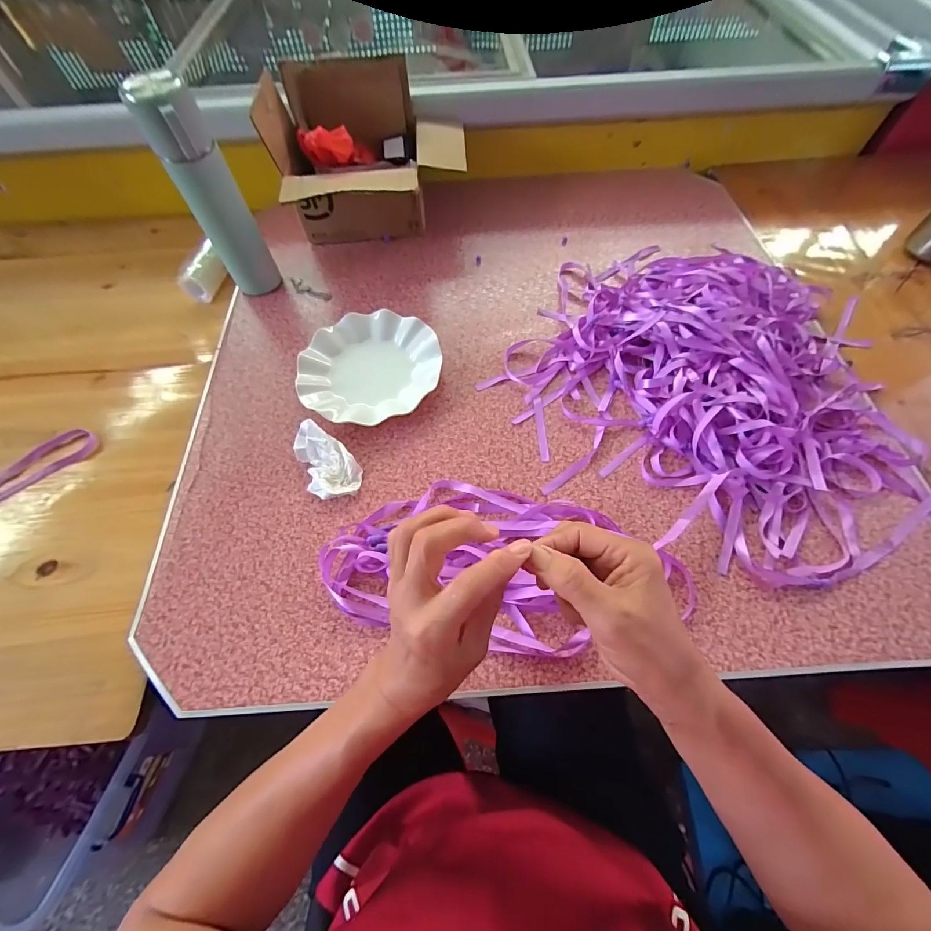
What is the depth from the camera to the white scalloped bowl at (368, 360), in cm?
52.4
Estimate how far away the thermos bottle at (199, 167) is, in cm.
51.5
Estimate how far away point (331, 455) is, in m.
0.446
